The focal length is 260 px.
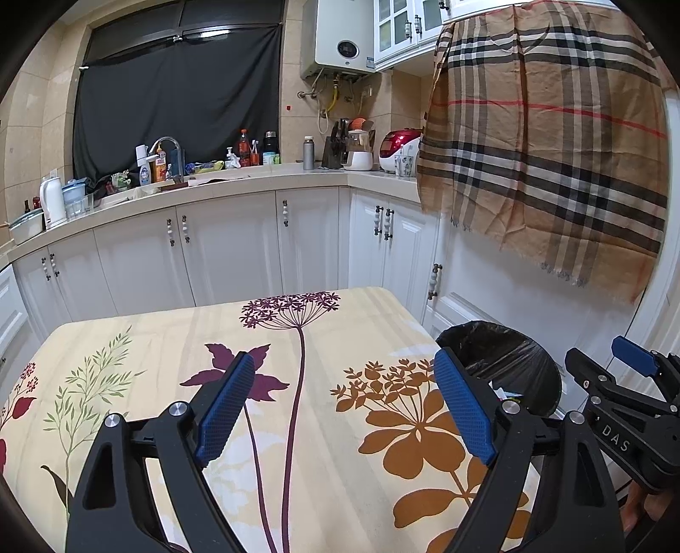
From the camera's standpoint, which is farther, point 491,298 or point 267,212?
point 267,212

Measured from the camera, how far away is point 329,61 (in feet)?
3.356

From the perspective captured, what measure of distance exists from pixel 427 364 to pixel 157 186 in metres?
1.497

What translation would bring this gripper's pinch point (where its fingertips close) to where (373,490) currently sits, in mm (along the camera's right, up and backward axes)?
(26, -138, -39)

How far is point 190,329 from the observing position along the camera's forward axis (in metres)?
0.360

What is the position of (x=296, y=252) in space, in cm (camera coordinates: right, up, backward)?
(-21.7, 15.5, -119.9)

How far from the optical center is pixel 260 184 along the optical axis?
971 millimetres

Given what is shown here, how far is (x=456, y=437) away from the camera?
211 millimetres

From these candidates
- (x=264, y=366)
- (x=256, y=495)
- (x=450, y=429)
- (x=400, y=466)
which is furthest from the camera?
(x=264, y=366)

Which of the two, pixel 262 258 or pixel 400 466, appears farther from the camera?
pixel 262 258

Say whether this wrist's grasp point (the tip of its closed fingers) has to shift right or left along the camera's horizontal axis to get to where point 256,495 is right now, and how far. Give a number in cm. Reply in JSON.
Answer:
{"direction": "left", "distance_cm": 7.4}

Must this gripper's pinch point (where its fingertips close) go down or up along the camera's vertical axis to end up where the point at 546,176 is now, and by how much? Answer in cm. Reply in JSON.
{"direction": "up", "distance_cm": 23.4}

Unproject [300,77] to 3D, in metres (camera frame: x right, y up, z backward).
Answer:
(-0.271, 1.304, -1.236)

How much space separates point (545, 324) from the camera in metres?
0.445

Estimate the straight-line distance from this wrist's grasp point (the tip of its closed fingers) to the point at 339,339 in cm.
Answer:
22.8

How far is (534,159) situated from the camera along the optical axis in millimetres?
349

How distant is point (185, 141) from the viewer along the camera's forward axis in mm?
1190

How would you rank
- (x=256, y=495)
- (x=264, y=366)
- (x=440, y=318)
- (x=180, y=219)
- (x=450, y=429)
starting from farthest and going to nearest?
(x=180, y=219)
(x=440, y=318)
(x=264, y=366)
(x=450, y=429)
(x=256, y=495)

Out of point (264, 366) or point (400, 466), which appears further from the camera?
point (264, 366)

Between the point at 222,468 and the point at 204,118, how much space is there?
5.641 feet

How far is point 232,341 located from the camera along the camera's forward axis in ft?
1.129

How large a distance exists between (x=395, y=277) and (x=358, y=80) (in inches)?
53.34

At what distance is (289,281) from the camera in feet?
4.108

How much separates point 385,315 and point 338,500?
28.5 centimetres

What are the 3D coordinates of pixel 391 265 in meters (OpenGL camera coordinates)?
(0.185, 0.076, -0.986)

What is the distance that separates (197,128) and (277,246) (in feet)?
3.215

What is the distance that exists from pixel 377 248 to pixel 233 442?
93.7cm
